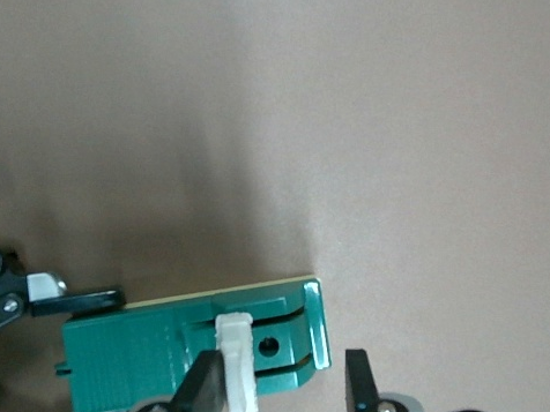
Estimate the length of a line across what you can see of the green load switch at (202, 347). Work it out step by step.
Actual size: about 12.2 cm
Edge pixels: (58, 370), (324, 329)
Size in the image = sqrt((324 - 58)^2 + (370 - 329)^2) = 269 px
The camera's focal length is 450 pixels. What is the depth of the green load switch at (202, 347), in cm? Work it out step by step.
Depth = focal length * actual size / size in the image = 450 * 12.2 / 269 = 20.4 cm
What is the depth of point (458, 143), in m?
0.253
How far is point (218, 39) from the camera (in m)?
0.236
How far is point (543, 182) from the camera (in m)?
0.259
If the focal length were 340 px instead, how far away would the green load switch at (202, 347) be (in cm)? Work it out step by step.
Depth = focal length * actual size / size in the image = 340 * 12.2 / 269 = 15.4 cm
